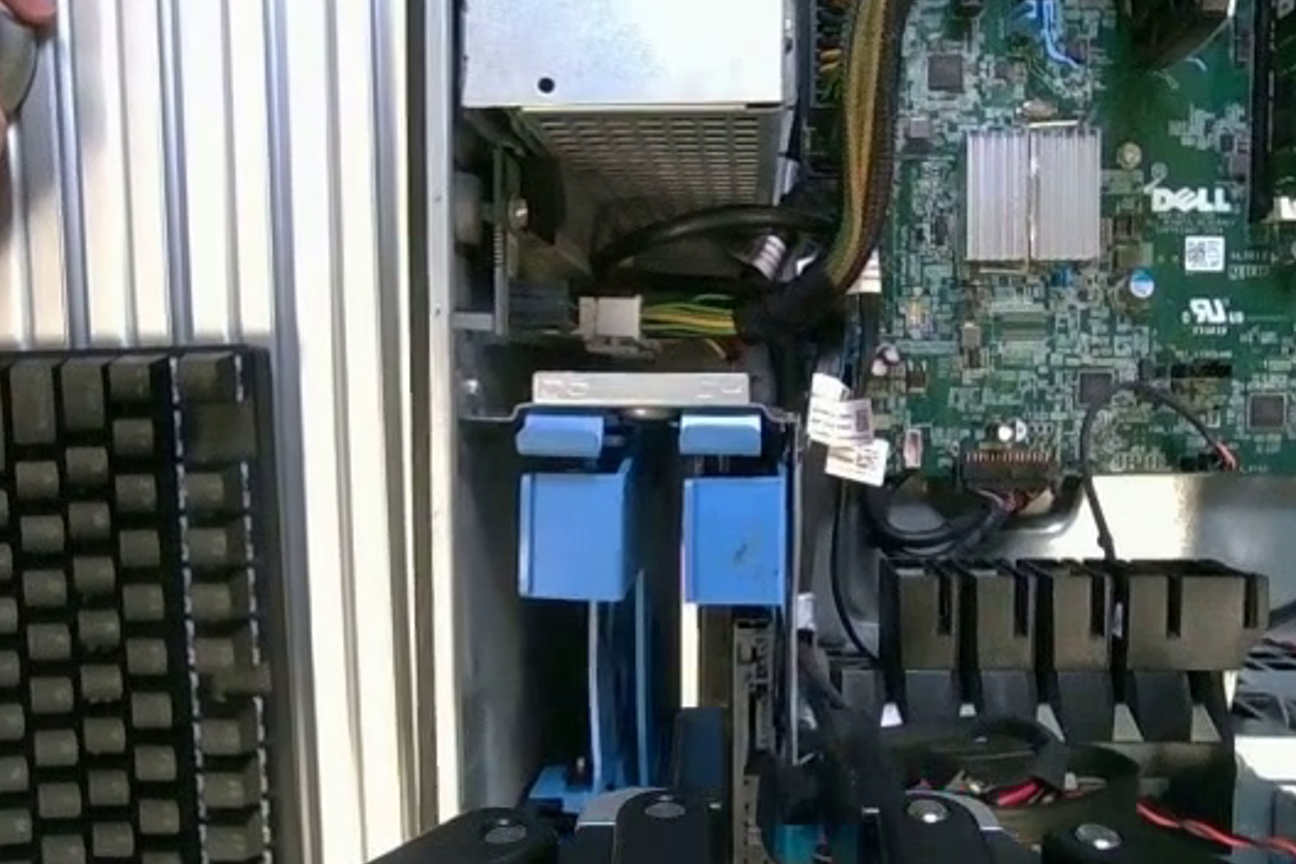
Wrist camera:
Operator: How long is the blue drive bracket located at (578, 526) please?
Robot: About 39 mm, I think.
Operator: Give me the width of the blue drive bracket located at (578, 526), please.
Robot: Maybe 23 mm.
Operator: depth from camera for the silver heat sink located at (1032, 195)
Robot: It's roughly 321 mm from the lens.
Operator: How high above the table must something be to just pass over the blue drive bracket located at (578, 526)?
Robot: Its top is 163 mm up.
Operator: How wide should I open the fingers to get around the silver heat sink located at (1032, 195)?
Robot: About 44 mm across.
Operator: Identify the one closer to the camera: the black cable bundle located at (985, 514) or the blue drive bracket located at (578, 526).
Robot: The blue drive bracket, by the look of it.
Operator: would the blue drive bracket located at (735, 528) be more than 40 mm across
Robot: Nope.
